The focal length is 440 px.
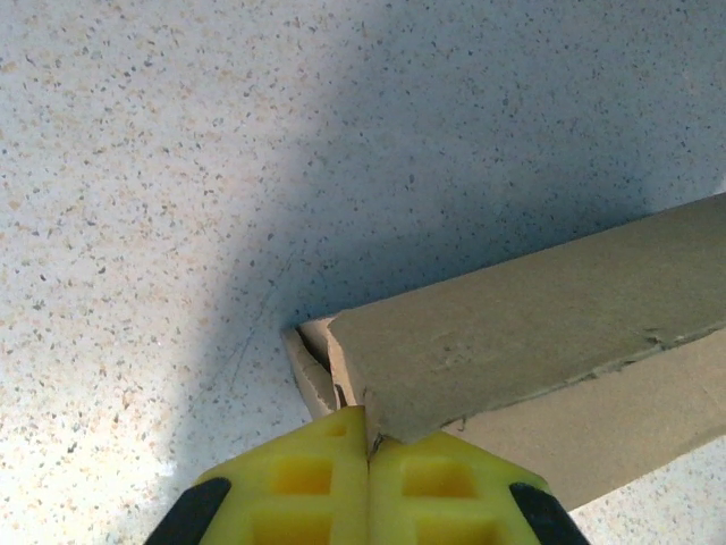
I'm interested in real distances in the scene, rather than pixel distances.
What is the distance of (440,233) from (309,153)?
96 mm

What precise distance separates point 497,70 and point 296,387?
24.1 cm

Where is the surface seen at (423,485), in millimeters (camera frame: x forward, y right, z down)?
(71, 10, 35)

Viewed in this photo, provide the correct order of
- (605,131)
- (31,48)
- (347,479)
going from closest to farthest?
(347,479), (31,48), (605,131)

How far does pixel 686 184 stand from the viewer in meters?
0.334

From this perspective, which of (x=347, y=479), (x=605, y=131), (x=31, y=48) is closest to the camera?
(x=347, y=479)

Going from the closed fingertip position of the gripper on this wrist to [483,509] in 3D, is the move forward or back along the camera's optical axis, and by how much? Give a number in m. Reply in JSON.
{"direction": "back", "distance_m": 0.036}

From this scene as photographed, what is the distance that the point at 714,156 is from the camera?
340 millimetres

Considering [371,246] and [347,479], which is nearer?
[347,479]

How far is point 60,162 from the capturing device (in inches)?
9.01

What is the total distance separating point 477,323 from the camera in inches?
3.84

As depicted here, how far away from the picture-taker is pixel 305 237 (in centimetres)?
26.3

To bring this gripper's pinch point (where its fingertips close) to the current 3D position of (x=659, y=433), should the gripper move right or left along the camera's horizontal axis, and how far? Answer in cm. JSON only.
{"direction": "right", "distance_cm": 9.1}

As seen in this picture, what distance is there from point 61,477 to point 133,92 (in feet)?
0.694

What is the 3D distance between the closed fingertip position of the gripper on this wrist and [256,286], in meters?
0.178

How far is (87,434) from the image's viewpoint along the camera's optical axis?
23.8cm

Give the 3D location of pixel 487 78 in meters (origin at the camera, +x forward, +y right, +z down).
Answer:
(0.288, 0.081, -0.126)

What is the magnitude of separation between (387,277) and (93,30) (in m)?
0.210

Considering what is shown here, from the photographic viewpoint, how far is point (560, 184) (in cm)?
30.6

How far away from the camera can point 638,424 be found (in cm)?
13.2

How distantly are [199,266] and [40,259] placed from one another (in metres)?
0.079

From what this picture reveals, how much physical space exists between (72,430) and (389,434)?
236mm

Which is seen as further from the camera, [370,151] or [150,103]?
[370,151]

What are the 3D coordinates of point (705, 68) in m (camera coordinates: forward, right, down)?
(0.333, 0.260, -0.155)

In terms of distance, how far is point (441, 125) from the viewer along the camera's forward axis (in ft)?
0.924

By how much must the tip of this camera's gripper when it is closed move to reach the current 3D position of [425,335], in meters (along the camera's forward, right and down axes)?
(0.003, 0.012, -0.020)

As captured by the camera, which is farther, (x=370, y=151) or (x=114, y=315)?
(x=370, y=151)
